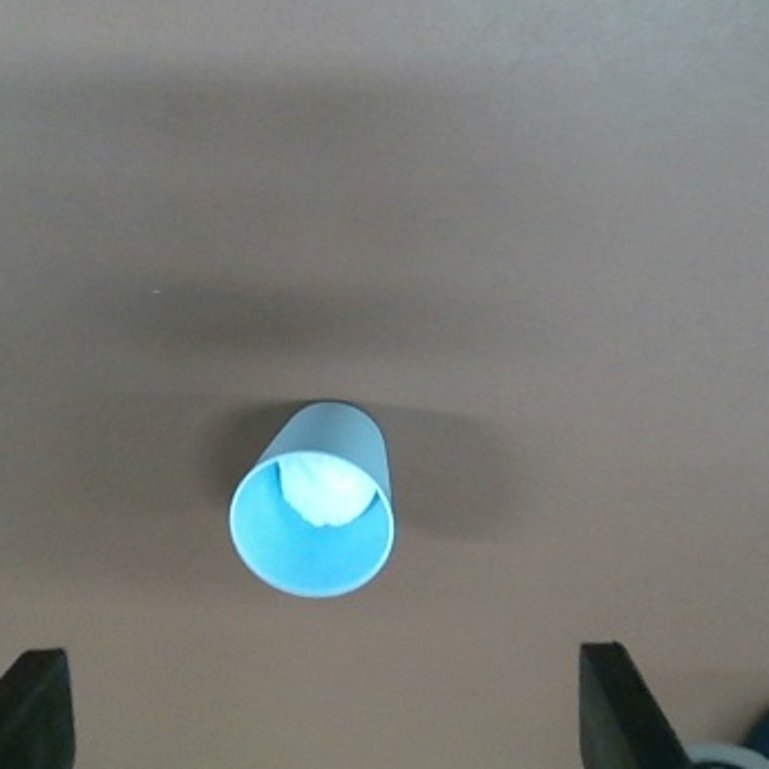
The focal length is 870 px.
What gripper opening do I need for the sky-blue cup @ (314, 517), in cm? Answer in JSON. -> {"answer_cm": 7.9}
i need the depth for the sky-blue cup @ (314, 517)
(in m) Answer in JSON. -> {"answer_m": 0.454}
